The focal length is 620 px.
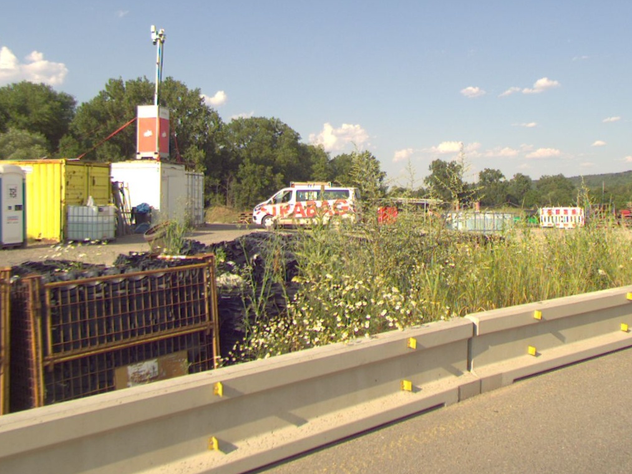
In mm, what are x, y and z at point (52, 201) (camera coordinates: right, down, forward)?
(-8363, -1104, 19971)

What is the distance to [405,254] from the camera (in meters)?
5.22

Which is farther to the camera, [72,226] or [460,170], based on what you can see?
[72,226]

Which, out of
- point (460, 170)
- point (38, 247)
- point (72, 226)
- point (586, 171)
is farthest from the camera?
point (72, 226)

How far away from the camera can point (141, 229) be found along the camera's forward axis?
24.8 metres

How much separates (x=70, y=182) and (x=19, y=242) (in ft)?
9.73

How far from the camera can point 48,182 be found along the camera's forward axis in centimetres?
2001

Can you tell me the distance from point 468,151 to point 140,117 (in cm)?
2339

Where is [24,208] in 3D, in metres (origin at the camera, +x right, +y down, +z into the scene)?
(-9.41, -0.91, 20.29)

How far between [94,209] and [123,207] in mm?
3008

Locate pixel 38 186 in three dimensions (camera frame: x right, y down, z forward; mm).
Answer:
(-8875, -1584, 20089)

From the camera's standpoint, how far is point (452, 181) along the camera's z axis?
16.4 ft

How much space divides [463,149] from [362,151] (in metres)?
0.85

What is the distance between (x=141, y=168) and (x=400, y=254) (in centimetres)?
2225

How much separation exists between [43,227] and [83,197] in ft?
5.02

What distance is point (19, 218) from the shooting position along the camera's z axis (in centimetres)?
1786

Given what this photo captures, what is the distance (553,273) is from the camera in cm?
688

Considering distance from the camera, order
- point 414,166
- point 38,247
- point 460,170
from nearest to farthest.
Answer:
point 460,170
point 414,166
point 38,247

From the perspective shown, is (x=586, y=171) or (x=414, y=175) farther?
(x=586, y=171)

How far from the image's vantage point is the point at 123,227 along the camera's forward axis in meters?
22.6

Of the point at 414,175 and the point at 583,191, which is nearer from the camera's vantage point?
the point at 414,175

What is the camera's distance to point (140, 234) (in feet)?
75.7

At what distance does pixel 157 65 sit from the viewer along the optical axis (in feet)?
86.9
